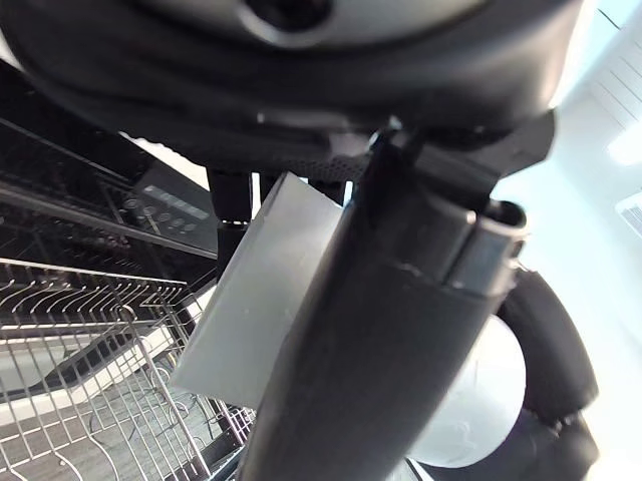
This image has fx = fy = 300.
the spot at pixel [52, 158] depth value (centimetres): 25.9
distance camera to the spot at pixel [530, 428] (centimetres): 13.3
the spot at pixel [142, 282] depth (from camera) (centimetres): 52.6
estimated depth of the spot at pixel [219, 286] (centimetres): 9.2
